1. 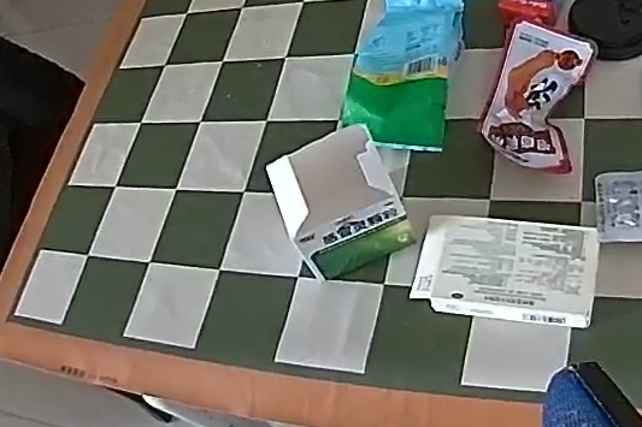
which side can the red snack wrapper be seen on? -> Right
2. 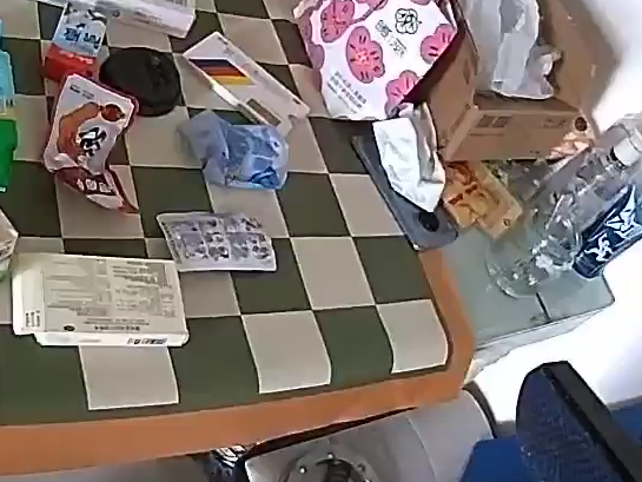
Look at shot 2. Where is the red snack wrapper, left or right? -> Left
